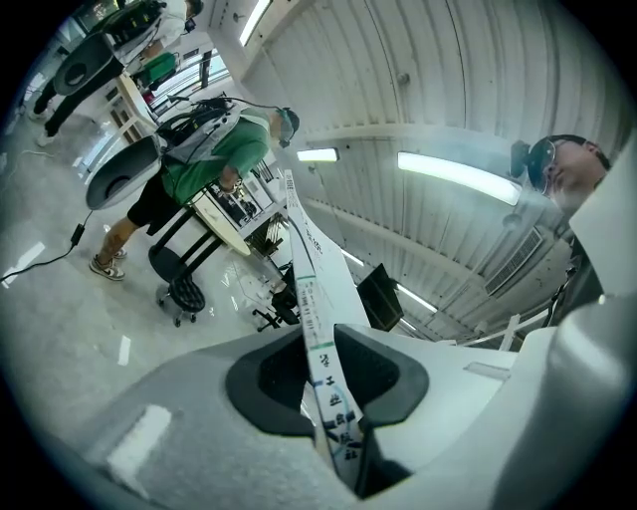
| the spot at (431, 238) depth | 2.13 m |
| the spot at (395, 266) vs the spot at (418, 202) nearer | the spot at (418, 202) |
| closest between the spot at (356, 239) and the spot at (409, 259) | the spot at (409, 259) |
